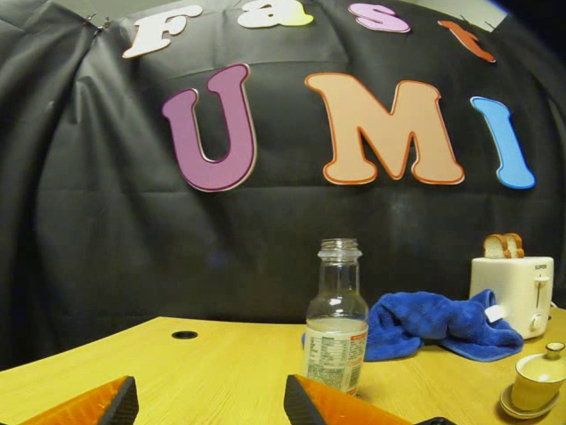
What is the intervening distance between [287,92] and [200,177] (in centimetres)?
32.3

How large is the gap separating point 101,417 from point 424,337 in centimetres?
44.6

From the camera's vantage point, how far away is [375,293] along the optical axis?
56.3 cm

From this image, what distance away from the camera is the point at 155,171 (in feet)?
2.180

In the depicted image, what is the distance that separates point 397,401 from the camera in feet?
0.739

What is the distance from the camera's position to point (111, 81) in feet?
2.367

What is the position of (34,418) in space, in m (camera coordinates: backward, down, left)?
(-0.046, 0.083, 0.086)

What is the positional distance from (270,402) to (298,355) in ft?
0.499

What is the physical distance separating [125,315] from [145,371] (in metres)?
0.379

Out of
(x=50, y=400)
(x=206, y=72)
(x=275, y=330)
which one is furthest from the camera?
(x=206, y=72)

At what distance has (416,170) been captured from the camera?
1.967 ft

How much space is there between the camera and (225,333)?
491mm

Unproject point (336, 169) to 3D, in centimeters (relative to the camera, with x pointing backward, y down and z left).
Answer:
(-61.5, -10.7, -12.0)

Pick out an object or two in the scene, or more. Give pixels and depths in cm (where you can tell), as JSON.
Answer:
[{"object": "clear water bottle", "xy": [335, 323]}, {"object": "crumpled blue towel", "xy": [432, 328], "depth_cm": 36.4}, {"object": "cream teacup", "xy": [541, 372]}]

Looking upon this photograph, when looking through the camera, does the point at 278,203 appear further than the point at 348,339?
Yes

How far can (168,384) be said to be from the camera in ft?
0.848

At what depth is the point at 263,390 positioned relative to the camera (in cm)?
26.2
